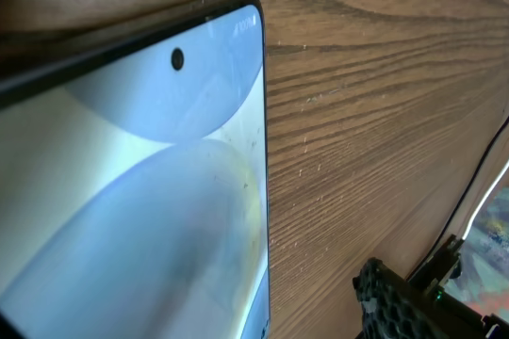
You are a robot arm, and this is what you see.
**Question:** Calculate the tool-frame translation, excluding approach, that aligns the gripper with the phone. Measure in metres. Answer in JSON. Count right and up as positive.
**Answer:** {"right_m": -0.03, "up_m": 0.03}

